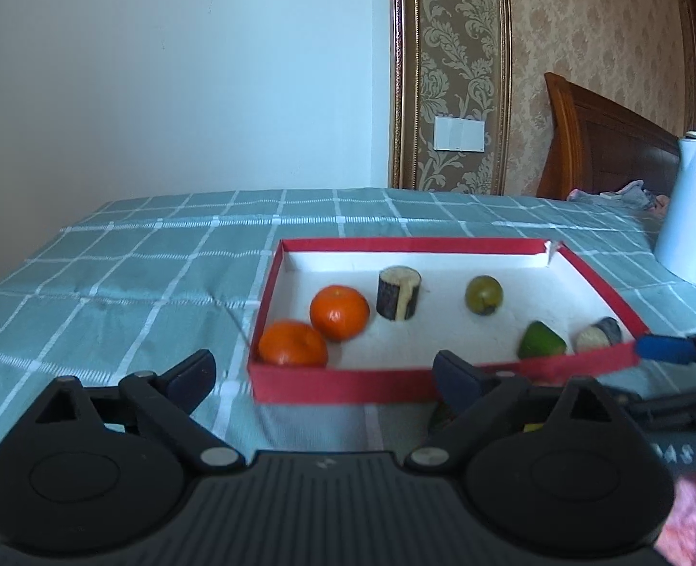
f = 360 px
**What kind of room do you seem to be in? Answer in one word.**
Bedroom

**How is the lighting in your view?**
Soft and fairly even, slightly dim

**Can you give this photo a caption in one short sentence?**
Oranges and other pieces of produce sit in a red-rimmed white tray in front of a black gripper.

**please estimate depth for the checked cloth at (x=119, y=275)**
About 336 millimetres

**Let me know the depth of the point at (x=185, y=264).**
About 368 millimetres

